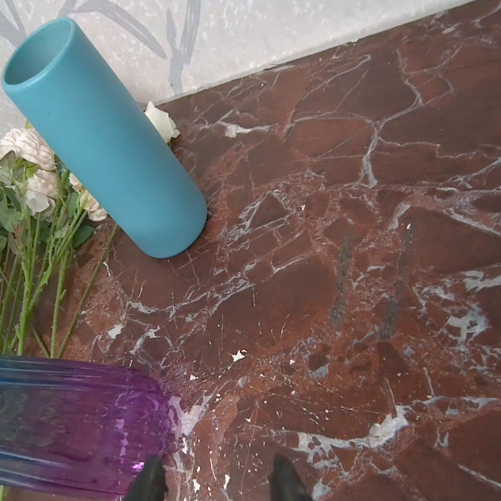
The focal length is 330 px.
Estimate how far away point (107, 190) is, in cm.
30.5
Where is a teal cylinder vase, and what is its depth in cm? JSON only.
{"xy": [62, 85], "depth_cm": 22.8}
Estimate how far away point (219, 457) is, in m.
0.286
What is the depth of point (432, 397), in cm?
24.5
